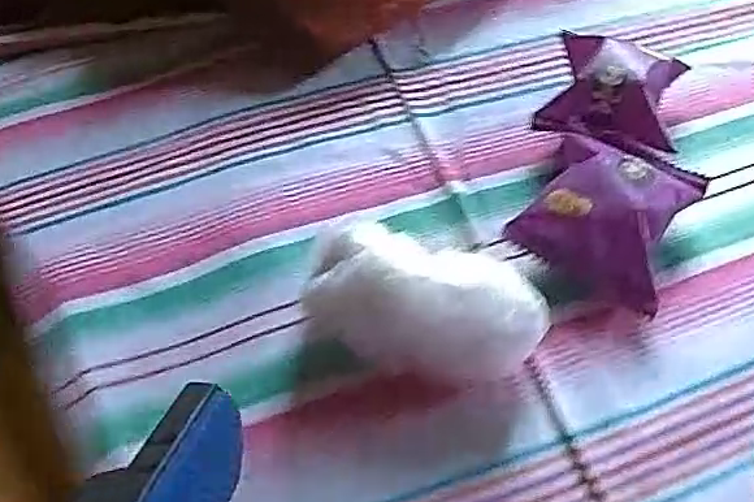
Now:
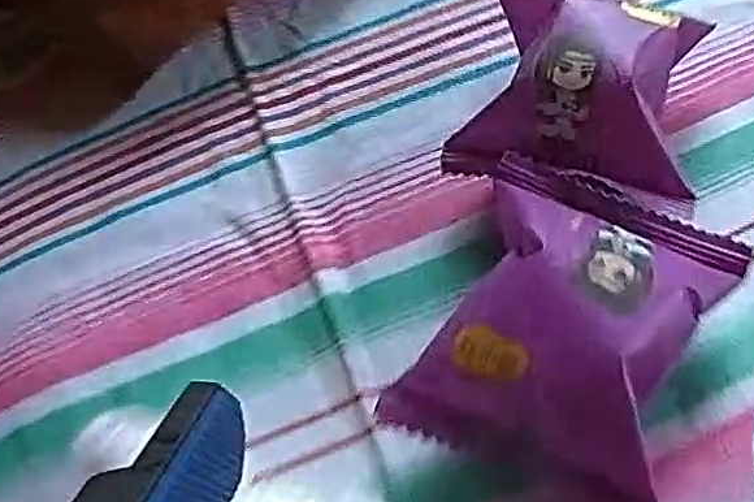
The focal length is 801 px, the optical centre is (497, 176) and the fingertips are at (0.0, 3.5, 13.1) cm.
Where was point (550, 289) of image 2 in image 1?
[601, 173]
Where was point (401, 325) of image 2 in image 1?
[501, 213]
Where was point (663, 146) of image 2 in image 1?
[661, 127]
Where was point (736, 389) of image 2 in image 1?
[703, 258]
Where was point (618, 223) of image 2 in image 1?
[636, 156]
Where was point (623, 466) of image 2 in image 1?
[640, 275]
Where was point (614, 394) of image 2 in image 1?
[636, 231]
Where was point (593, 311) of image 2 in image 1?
[624, 188]
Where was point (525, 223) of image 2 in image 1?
[584, 149]
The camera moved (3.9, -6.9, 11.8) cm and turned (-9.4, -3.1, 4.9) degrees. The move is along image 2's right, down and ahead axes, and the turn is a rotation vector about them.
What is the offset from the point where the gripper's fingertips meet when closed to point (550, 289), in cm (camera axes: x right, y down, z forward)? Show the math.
In image 1: (601, 173)
Lens distortion: small
With the camera's turn undone = (601, 173) rotated by (9.4, 3.1, -4.9) degrees = (641, 29)
Disparity in y = 29 − 289 = -260 px
Pixels from centre = 29 − 176 = -147 px
Depth = (focal length × move down − pixels from centre × move ahead) ÷ disparity = (801 × (-6.9) − (-147) × 11.8) ÷ (-260) = (-5526.9 − (-1734.6)) ÷ (-260) = -3792.3 ÷ (-260) = 14.6 cm
Right of the camera = (x − centre x) × depth ÷ focal length = (550 − 497) × 14.6 ÷ 801 = 1.0 cm
Down from the camera = (y − centre y) × depth ÷ focal length = (289 − 176) × 14.6 ÷ 801 = 2.1 cm
From the fingertips = (right, down, depth) − fingertips = (1.0, 2.1, 14.6) − (0.0, 3.5, 13.1) = (1.0, -1.4, 1.5) cm
Is that point where the fingertips would close? no
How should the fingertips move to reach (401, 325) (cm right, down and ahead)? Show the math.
In image 1: (501, 213)
Lens distortion: small
With the camera's turn undone = (501, 213) rotated by (9.4, 3.1, -4.9) degrees = (542, 79)
Disparity in y = 79 − 325 = -246 px
Pixels from centre = 79 − 176 = -97 px
Depth = (focal length × move down − pixels from centre × move ahead) ÷ disparity = (801 × (-6.9) − (-97) × 11.8) ÷ (-246) = (-5526.9 − (-1144.6)) ÷ (-246) = -4382.3 ÷ (-246) = 17.8 cm
Right of the camera = (x − centre x) × depth ÷ focal length = (401 − 497) × 17.8 ÷ 801 = -2.1 cm
Down from the camera = (y − centre y) × depth ÷ focal length = (325 − 176) × 17.8 ÷ 801 = 3.3 cm
From the fingertips = (right, down, depth) − fingertips = (-2.1, 3.3, 17.8) − (0.0, 3.5, 13.1) = (-2.1, -0.2, 4.7) cm
Is that point where the fingertips would close? no
